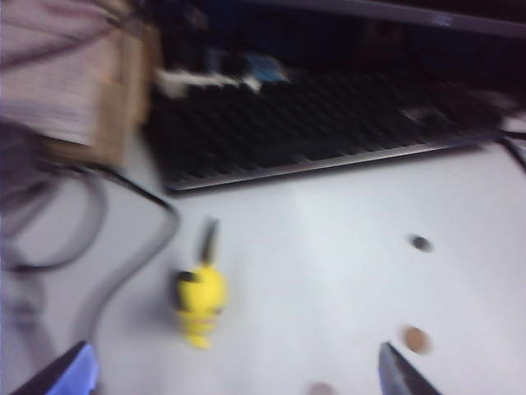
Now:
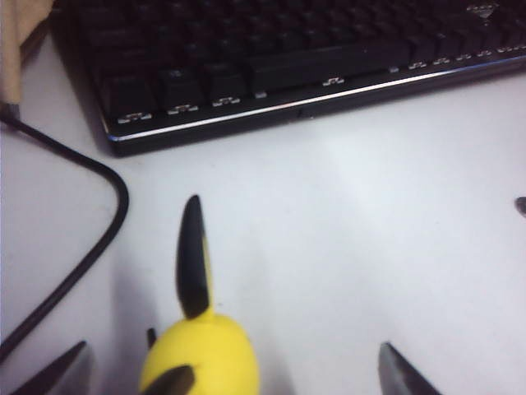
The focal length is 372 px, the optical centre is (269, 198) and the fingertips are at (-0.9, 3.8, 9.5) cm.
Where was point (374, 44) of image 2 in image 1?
[330, 139]
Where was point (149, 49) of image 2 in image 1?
[197, 141]
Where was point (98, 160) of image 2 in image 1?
[163, 200]
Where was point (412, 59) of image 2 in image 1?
[354, 148]
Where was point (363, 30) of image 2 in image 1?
[326, 130]
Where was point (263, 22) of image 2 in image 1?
[264, 125]
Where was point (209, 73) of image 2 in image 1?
[230, 155]
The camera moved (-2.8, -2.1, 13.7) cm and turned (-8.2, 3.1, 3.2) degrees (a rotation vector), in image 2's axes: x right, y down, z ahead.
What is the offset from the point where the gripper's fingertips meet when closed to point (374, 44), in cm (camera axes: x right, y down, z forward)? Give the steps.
Same point in image 1: (330, 139)
Lens distortion: small
With the camera's turn undone = (330, 139) rotated by (8.2, -3.1, -3.2) degrees = (306, 81)
Shift in x = 306 - 374 = -68 px
Pixels from centre = 306 - 269 = 37 px
Depth = (focal length * move right - pixels from centre * move ahead) / shift = (372 * (-2.8) - 37 * 13.7) / (-68) = (-1041.6 - 506.9) / (-68) = -1548.5 / (-68) = 22.8 cm
Right of the camera ~ 6.3 cm
Down from the camera ~ -9.3 cm
Offset = (right, down, depth) - fingertips = (6.3, -9.3, 22.8) - (-0.9, 3.8, 9.5) = (7.2, -13.1, 13.3) cm
Between the fingers? no
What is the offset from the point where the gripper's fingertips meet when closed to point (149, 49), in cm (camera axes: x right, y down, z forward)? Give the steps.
Same point in image 1: (197, 141)
Lens distortion: small
With the camera's turn undone = (197, 141) rotated by (8.2, -3.1, -3.2) degrees = (168, 89)
Shift in y = 89 - 49 = 40 px
Pixels from centre = 89 - 198 = -109 px
Depth = (focal length * move down - pixels from centre * move ahead) / shift = (372 * (-2.1) - (-109) * 13.7) / 40 = (-781.2 - (-1493.3)) / 40 = 712.1 / 40 = 17.8 cm
Right of the camera = (x - centre x) * depth / focal length = (149 - 269) * 17.8 / 372 = -5.7 cm
Down from the camera = (y - centre y) * depth / focal length = (49 - 198) * 17.8 / 372 = -7.1 cm
Offset = (right, down, depth) - fingertips = (-5.7, -7.1, 17.8) - (-0.9, 3.8, 9.5) = (-4.8, -10.9, 8.3) cm
Between the fingers? no
